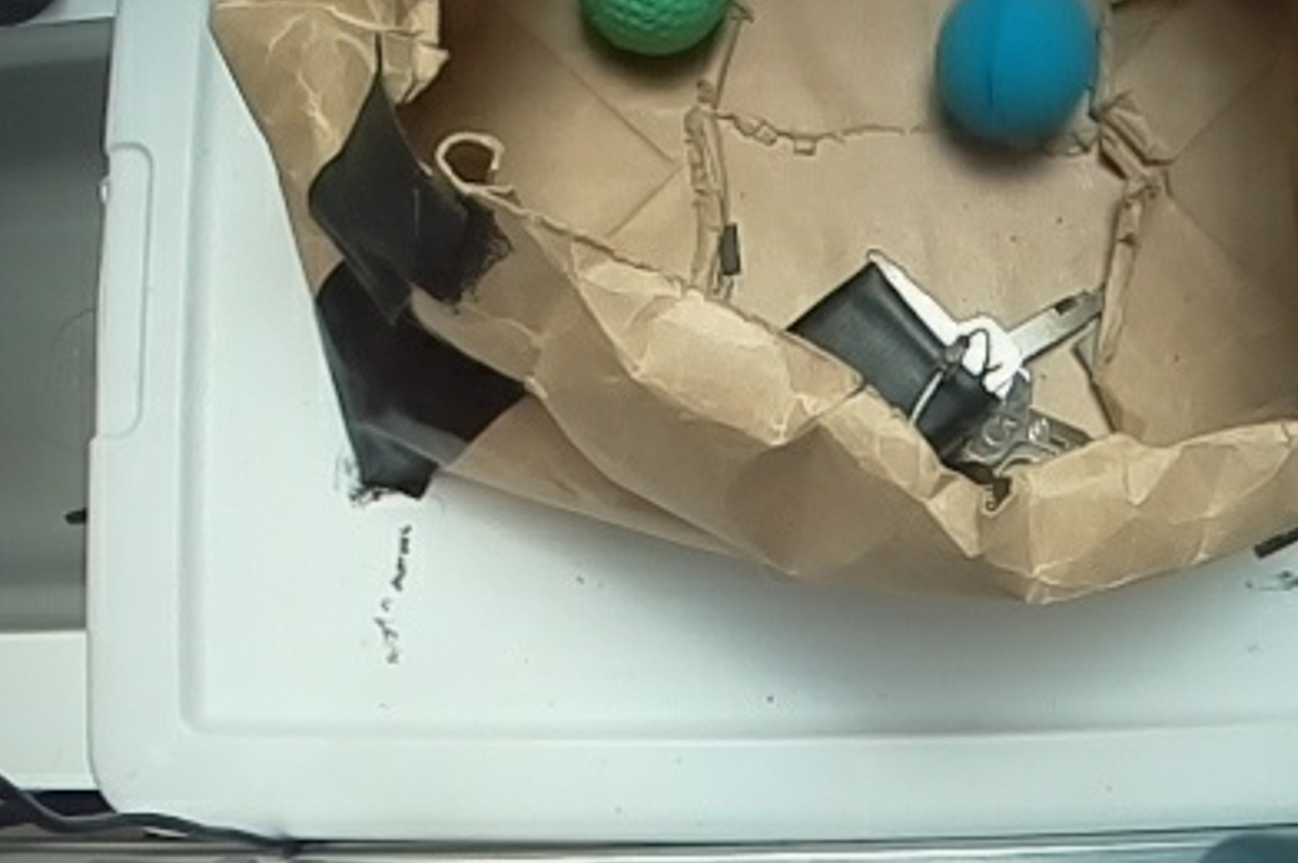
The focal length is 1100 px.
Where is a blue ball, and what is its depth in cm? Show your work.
Pixel: (1017, 38)
Edge pixels: (943, 22), (1083, 92)
Span in pixels = √((1083 - 943)² + (92 - 22)²) = 157 px
True span ≈ 4.0 cm
Depth = focal length × true span / span in pixels = 1100 × 4.0 / 157 = 28.0 cm
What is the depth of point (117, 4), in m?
0.294
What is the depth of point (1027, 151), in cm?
29.6
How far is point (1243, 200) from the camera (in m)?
0.293
